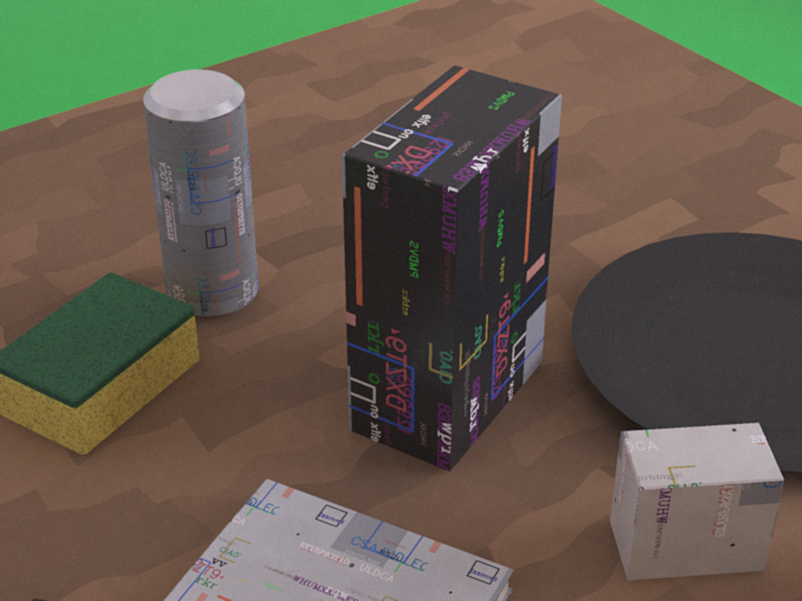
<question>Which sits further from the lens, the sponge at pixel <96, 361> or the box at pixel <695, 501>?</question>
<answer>The sponge</answer>
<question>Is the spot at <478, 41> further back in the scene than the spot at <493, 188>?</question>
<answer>Yes</answer>
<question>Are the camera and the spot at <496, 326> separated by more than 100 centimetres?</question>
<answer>No</answer>
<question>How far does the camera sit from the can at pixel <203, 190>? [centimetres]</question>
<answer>About 76.5 centimetres</answer>
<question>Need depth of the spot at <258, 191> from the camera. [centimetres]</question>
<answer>About 92.9 centimetres</answer>
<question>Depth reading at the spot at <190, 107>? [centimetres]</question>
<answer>About 74.3 centimetres</answer>
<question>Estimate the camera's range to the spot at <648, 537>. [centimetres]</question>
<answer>About 64.4 centimetres</answer>
